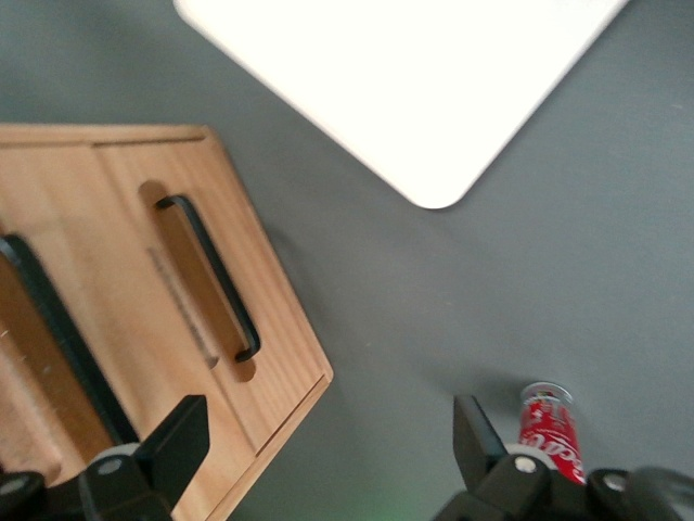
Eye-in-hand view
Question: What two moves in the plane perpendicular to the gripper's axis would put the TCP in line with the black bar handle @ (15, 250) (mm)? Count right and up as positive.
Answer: [-187, 48]

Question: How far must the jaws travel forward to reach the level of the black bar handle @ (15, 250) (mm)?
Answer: 93

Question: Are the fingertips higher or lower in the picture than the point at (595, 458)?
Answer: higher

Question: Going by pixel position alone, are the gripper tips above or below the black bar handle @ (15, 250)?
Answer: below

